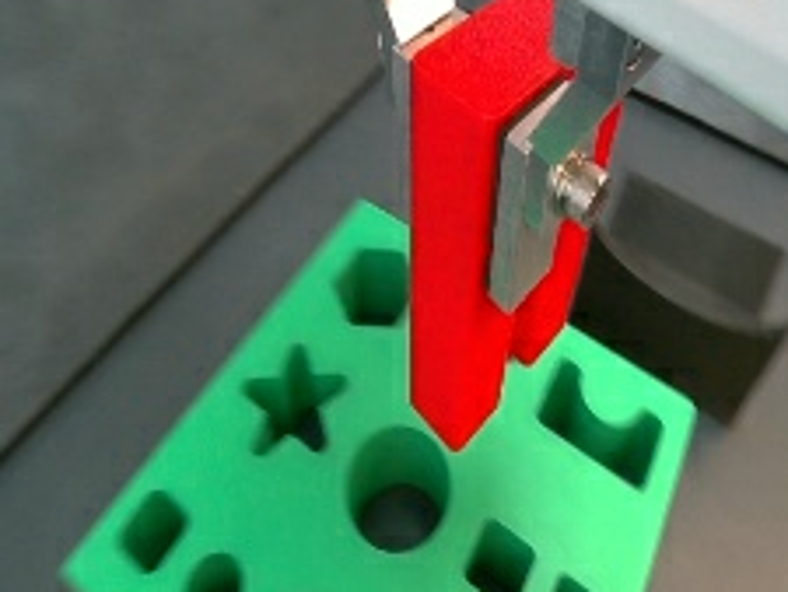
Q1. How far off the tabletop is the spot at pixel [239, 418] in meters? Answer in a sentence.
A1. Its height is 0.050 m.

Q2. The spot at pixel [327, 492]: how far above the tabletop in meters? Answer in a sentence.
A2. It's 0.050 m up.

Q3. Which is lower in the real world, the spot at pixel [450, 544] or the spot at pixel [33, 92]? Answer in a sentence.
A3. It's the spot at pixel [450, 544].

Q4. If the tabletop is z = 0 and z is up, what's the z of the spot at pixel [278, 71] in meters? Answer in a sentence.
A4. It's 0.037 m up.

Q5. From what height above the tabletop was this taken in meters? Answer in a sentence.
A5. The camera is at 0.298 m.

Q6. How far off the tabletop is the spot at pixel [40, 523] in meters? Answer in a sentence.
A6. It's 0.000 m up.

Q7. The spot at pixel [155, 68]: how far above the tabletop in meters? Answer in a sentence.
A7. It's 0.077 m up.

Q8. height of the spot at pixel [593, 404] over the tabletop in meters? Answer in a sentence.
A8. It's 0.049 m up.

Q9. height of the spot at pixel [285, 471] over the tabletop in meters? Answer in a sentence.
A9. It's 0.050 m up.

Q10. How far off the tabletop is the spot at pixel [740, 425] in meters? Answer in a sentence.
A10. It's 0.000 m up.

